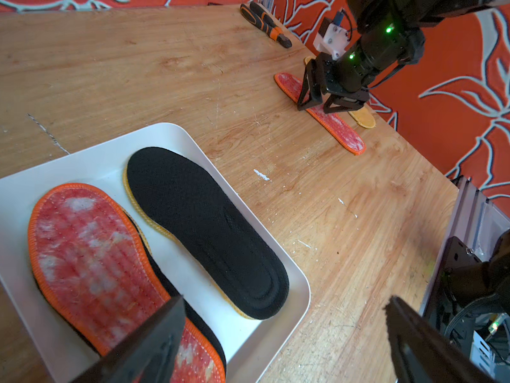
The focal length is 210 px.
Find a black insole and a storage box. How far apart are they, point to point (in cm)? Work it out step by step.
Black insole: pixel (205, 228), depth ≈ 24.0 cm
Storage box: pixel (89, 155), depth ≈ 22.3 cm
Gap across the image ≈ 13.8 cm
Depth gap = 24.0 − 22.3 = 1.7 cm
Total distance = √(gap across the image² + depth gap²) = √(13.8² + 1.7²) = 13.9 cm
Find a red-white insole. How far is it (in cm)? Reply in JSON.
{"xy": [95, 259], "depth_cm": 18.9}
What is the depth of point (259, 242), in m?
0.248
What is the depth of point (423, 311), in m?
0.311
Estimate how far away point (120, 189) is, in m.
0.245
